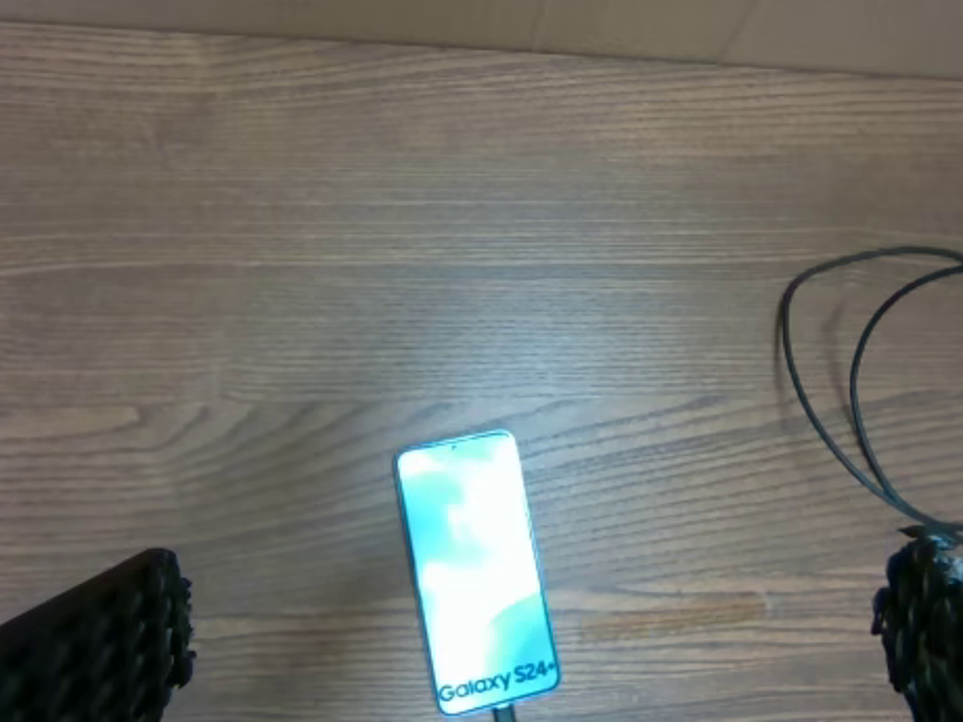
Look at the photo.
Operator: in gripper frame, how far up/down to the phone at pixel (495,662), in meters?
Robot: Down: 0.275 m.
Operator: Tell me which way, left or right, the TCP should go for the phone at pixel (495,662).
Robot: Left.
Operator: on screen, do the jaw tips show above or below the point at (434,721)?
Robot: Above.
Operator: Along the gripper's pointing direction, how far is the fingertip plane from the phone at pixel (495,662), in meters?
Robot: About 0.209 m.
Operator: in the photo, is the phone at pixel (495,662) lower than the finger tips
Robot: Yes.
